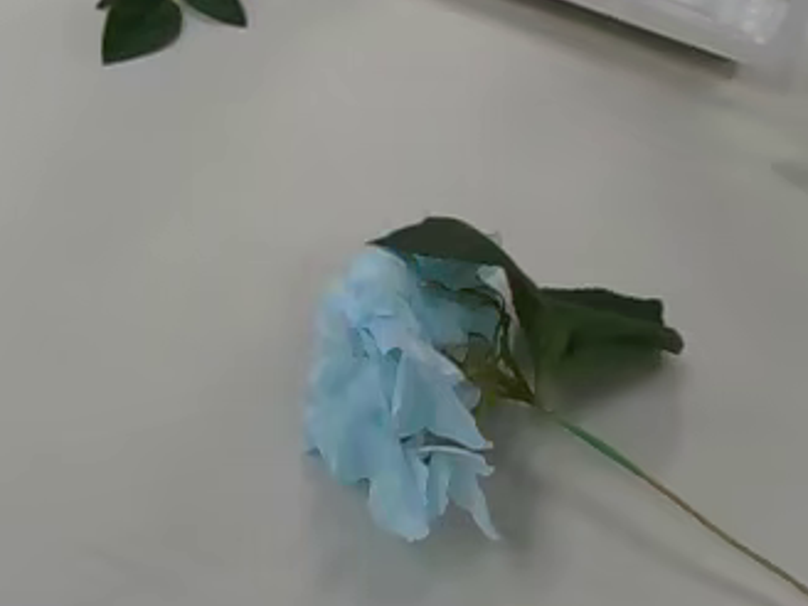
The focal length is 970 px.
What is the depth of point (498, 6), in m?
0.73
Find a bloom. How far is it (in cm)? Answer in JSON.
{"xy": [385, 397], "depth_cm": 38.6}
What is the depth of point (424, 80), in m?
0.64
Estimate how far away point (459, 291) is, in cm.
43.5
